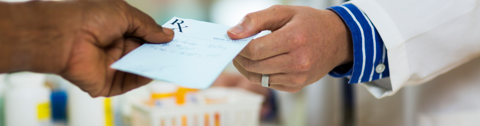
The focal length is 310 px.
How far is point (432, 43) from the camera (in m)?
0.42
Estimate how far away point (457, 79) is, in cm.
46.6
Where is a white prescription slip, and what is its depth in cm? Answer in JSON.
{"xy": [185, 54], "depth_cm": 33.2}
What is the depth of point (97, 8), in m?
0.31
